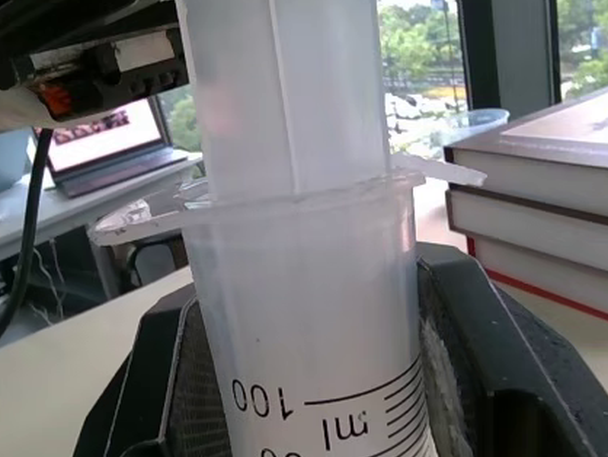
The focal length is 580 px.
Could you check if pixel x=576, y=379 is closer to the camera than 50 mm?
No.
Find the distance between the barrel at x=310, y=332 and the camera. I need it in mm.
75 mm.
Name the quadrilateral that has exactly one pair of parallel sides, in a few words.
A trapezoid (or trapezium)
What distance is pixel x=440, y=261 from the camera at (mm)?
84 mm.
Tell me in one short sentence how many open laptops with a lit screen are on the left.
There is one open laptop with a lit screen.
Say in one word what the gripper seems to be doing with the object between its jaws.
Holding
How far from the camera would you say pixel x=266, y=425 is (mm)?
79 mm.
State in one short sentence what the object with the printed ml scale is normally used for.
It is normally used for measuring and dispensing liquids.
